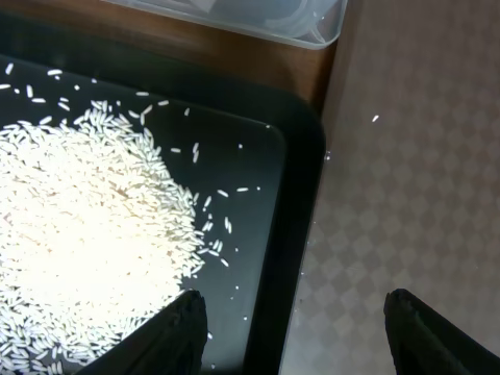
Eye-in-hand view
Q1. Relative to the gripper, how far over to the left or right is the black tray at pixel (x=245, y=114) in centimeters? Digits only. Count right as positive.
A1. -2.7

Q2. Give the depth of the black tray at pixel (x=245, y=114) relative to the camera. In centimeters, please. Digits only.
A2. 19.7

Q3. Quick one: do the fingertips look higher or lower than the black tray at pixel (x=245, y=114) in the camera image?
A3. lower

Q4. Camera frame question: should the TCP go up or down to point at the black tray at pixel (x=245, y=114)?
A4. up

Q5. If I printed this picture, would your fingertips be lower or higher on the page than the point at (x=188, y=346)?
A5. higher

